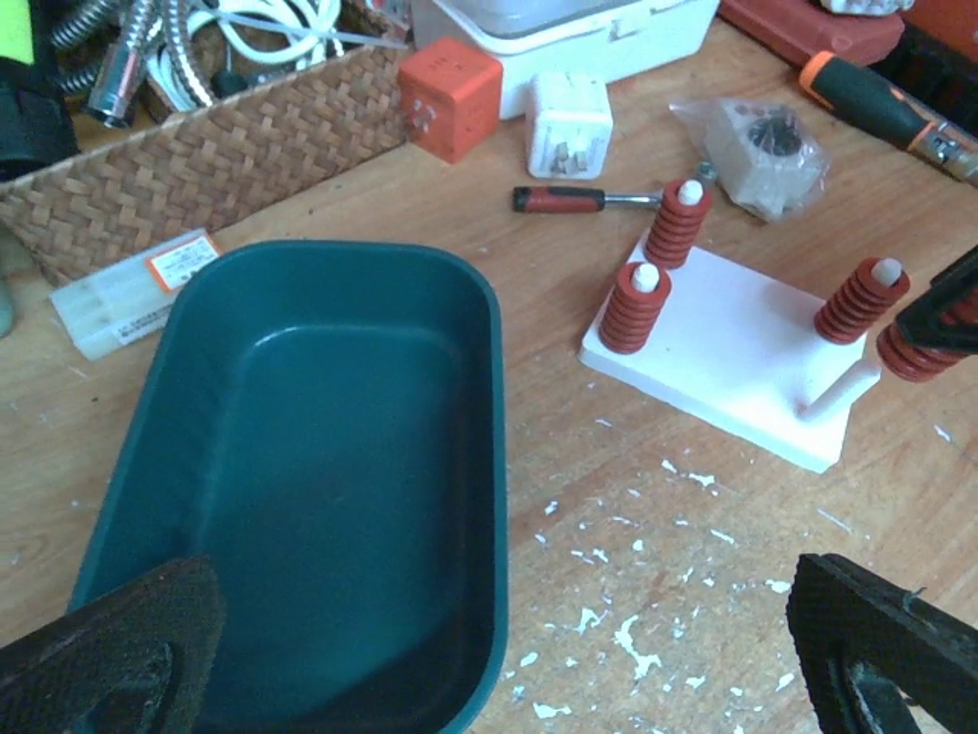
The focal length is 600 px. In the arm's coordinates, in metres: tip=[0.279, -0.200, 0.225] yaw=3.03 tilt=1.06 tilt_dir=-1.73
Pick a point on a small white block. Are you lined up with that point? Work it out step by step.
Small white block: pixel (735, 355)
Where the gripper would land if it went straight down: (475, 695)
Gap right in the image ~ 0.157 m
Gap up in the image ~ 0.193 m
Image right, in the arm's axes = (cos(yaw), sin(yaw)) = (cos(3.03), sin(3.03)) = (-0.994, 0.111)
Image up, in the arm's axes = (-sin(yaw), cos(yaw)) = (-0.111, -0.994)
Move = gap right * image right + gap up * image up = 0.157 * (-0.994, 0.111) + 0.193 * (-0.111, -0.994) = (-0.177, -0.174) m
Goal = tip + move = (0.279, -0.200) + (-0.177, -0.174) = (0.102, -0.374) m
Distance to move = sqrt((-0.177)**2 + (-0.174)**2) = 0.248 m
Lined up (within 0.02 m)? 0.248 >= 0.02, so no
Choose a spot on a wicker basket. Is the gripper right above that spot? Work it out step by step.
Wicker basket: pixel (229, 159)
Where the gripper would land if it went straight down: (475, 695)
Gap right in the image ~ -0.162 m
Gap up in the image ~ 0.293 m
Image right, in the arm's axes = (cos(yaw), sin(yaw)) = (cos(3.03), sin(3.03)) = (-0.994, 0.111)
Image up, in the arm's axes = (-sin(yaw), cos(yaw)) = (-0.111, -0.994)
Move = gap right * image right + gap up * image up = -0.162 * (-0.994, 0.111) + 0.293 * (-0.111, -0.994) = (0.129, -0.309) m
Goal = tip + move = (0.279, -0.200) + (0.129, -0.309) = (0.408, -0.509) m
Distance to move = sqrt(0.129**2 + (-0.309)**2) = 0.335 m
Lined up (within 0.02 m)? 0.335 >= 0.02, so no
